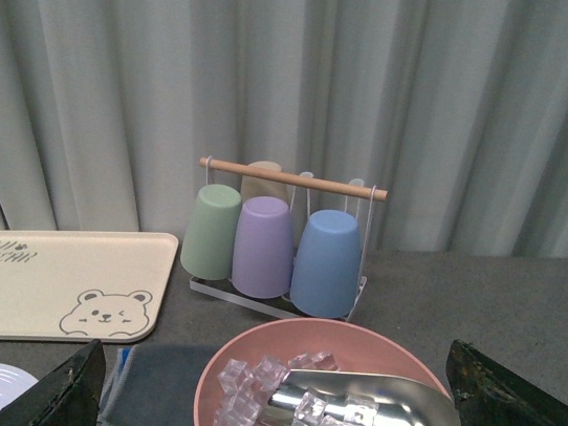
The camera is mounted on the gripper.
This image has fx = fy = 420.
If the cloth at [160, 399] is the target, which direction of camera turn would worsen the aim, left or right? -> right
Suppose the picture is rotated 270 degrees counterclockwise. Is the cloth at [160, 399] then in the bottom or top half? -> top
